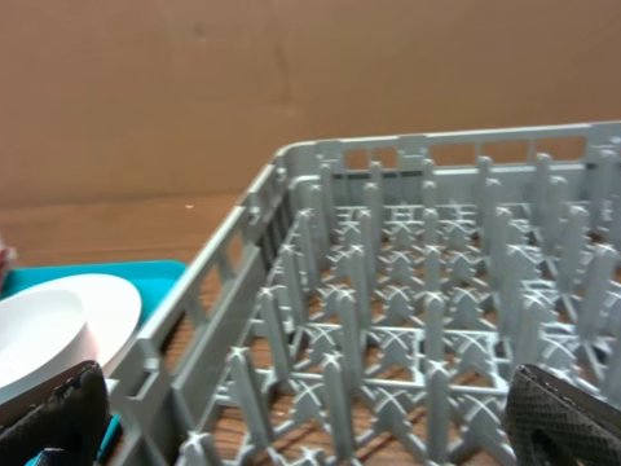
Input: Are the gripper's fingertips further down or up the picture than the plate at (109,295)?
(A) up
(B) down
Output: B
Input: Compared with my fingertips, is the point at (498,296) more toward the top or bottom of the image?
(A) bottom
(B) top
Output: B
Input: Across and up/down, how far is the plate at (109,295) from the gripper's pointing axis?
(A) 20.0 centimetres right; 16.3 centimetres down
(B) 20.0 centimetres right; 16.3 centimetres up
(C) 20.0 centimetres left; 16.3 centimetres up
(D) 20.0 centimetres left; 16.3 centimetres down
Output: D
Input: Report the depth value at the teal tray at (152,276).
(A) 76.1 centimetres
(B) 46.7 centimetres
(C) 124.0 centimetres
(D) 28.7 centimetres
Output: B
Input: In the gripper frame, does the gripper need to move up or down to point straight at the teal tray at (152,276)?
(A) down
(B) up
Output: A
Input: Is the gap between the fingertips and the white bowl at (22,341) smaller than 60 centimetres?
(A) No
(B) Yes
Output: B
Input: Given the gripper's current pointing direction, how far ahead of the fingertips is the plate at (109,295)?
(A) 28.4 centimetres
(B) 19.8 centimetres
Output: A
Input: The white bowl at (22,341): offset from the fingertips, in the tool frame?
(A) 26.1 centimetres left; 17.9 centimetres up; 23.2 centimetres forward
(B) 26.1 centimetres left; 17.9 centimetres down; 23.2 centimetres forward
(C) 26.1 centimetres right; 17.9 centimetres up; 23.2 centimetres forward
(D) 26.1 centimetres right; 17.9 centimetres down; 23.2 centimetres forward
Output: B
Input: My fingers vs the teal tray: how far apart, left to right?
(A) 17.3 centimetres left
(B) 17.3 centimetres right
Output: A
